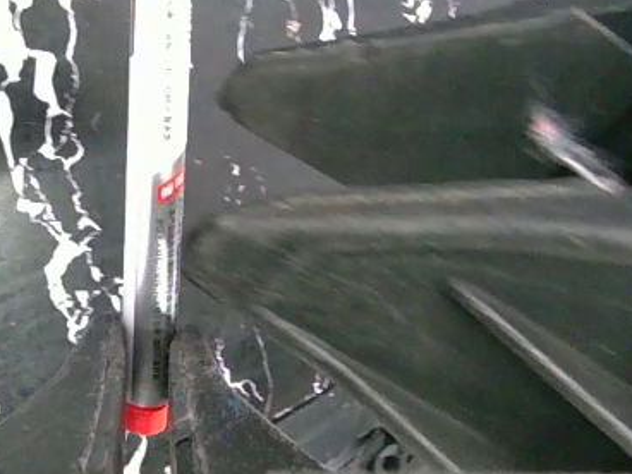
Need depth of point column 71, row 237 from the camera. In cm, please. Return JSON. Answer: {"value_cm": 21.8}
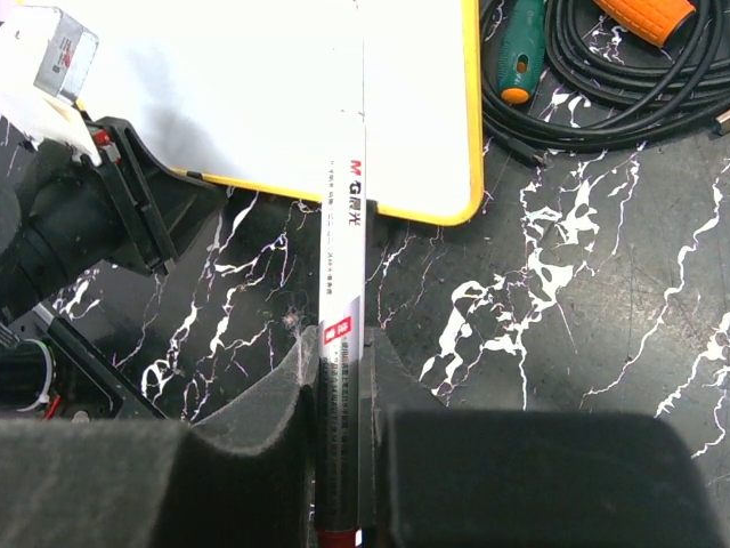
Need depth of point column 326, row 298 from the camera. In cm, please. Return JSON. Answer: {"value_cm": 11.0}
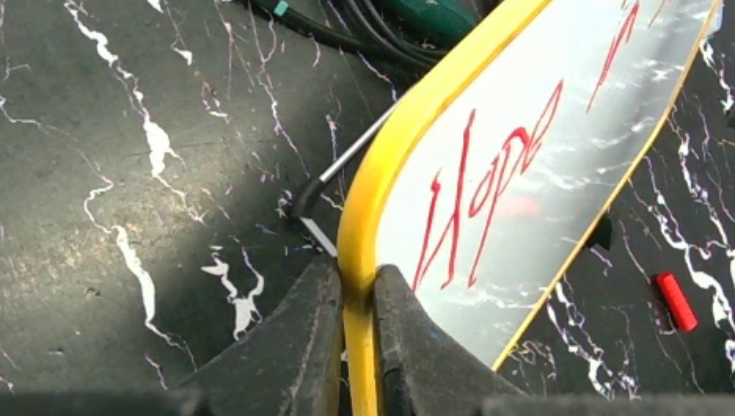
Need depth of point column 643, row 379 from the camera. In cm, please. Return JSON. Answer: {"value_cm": 46.9}
